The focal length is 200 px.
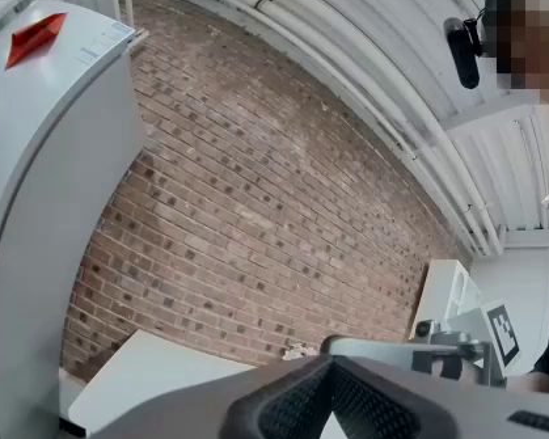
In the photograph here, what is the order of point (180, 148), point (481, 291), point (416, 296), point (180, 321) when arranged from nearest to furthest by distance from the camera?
1. point (180, 321)
2. point (180, 148)
3. point (416, 296)
4. point (481, 291)

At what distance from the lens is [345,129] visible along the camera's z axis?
52.37 inches

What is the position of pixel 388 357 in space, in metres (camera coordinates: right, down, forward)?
(0.066, 0.084, 0.087)

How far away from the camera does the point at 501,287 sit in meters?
1.33

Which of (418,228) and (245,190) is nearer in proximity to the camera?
(245,190)

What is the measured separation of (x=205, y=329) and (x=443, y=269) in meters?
1.79

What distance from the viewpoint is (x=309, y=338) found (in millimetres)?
993

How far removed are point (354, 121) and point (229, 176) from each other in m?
1.01

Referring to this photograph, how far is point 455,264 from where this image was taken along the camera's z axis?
1140mm

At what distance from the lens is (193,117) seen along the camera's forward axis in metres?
1.02

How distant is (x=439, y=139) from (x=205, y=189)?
5.251 ft

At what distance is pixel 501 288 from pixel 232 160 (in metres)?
3.19

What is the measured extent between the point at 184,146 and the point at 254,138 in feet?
1.18

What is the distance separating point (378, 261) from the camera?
123.6 cm

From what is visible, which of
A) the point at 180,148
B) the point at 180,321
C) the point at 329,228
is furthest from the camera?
the point at 329,228

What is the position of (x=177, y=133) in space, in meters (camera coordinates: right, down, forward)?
(-0.487, -0.432, 0.982)

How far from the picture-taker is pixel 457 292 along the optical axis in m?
1.11

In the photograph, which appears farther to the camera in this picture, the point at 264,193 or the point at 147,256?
the point at 264,193

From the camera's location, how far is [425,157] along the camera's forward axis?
1.37 meters

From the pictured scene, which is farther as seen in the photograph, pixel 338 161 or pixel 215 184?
pixel 338 161

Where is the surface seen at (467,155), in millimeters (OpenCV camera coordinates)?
(1783, -754, 1354)

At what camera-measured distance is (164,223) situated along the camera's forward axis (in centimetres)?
89.7

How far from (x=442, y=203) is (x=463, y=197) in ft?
0.76
